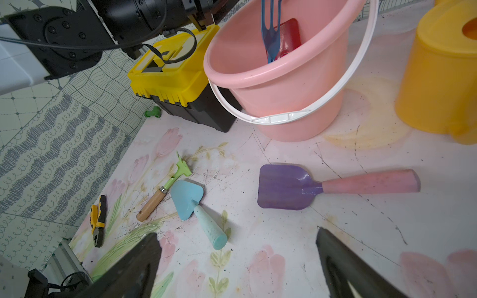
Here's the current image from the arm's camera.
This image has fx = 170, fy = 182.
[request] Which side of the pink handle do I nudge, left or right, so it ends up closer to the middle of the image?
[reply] Right
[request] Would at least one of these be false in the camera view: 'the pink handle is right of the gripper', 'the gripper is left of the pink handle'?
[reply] No
